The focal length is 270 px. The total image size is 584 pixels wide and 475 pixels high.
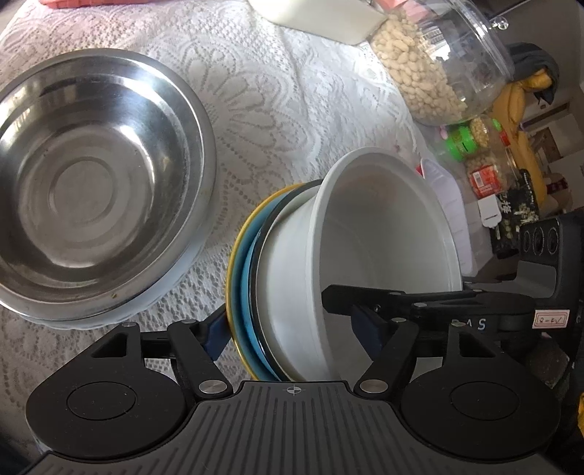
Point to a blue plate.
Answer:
(236,285)

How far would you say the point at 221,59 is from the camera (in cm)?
24.7

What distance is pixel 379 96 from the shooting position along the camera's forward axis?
1.266 feet

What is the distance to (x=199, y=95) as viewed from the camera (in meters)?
0.22

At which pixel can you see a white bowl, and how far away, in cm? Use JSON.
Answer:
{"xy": [383, 234], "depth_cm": 18.3}

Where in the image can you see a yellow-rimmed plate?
(233, 263)

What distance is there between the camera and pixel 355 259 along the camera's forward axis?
18.7cm

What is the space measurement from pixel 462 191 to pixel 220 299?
58.3cm

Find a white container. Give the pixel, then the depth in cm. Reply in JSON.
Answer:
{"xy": [321, 18], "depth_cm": 31.8}

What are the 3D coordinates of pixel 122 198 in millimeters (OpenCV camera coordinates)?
(-118, -29, 161)

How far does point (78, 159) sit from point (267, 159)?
16.7 cm

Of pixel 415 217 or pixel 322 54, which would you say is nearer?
pixel 415 217

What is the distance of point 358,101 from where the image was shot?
14.41 inches

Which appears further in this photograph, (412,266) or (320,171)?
(320,171)

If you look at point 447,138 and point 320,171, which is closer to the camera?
point 320,171

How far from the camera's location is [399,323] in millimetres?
97

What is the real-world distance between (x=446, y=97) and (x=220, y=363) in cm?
51.7

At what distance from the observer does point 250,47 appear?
275 millimetres

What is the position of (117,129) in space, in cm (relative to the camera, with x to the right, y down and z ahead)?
(-13.1, -8.3, 16.1)

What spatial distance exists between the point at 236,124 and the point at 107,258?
165 mm

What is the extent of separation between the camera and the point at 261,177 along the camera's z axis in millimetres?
239
